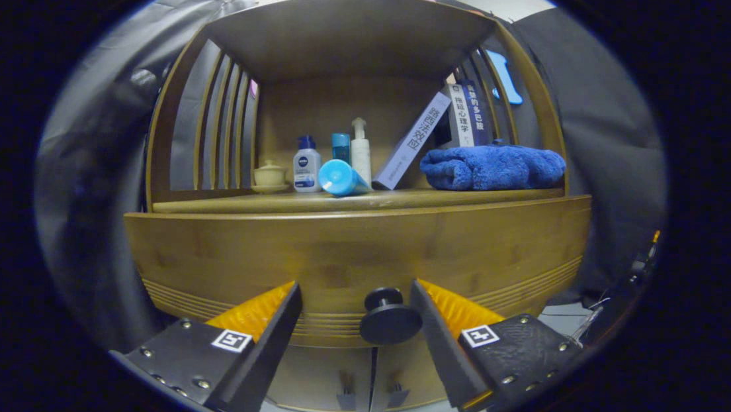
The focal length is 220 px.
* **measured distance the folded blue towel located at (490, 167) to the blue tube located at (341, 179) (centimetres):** 15.1
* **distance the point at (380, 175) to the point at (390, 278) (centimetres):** 23.9
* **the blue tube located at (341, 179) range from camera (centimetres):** 17.4
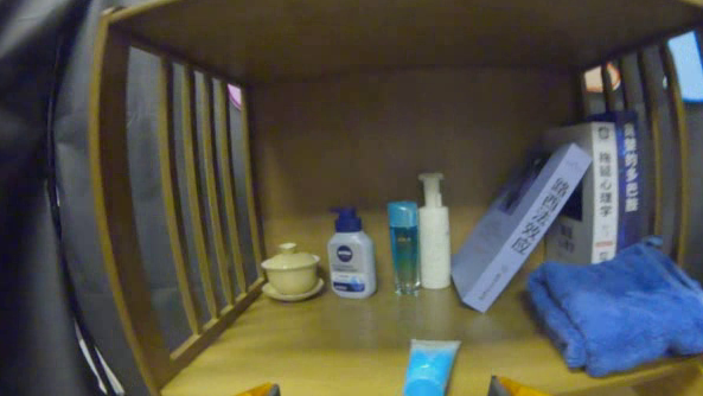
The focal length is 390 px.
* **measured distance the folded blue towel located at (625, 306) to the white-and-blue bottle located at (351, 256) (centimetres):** 33.6
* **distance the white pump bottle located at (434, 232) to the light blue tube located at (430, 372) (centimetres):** 27.5
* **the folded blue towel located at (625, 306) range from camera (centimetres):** 25.5
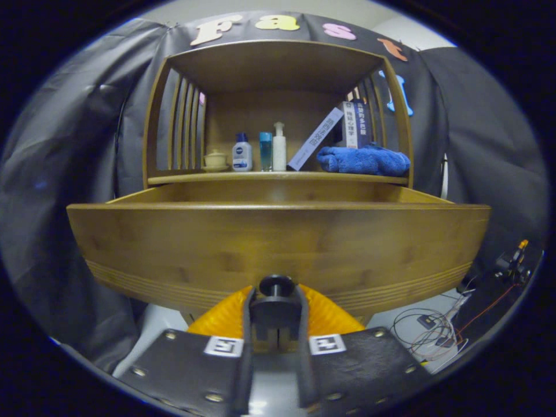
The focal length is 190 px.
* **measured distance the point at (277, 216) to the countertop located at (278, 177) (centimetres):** 20.4
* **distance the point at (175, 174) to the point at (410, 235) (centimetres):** 47.5
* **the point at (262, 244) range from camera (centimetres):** 13.8
